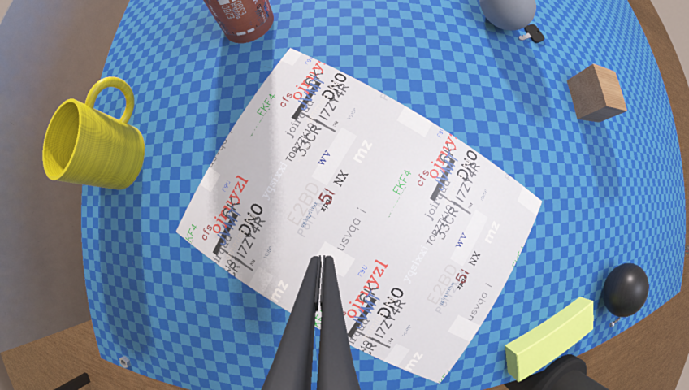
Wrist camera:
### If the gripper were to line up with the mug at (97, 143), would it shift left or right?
left

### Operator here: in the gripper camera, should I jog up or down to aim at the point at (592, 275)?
down

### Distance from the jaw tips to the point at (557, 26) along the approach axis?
215 mm

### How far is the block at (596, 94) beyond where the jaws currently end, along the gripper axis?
117 mm

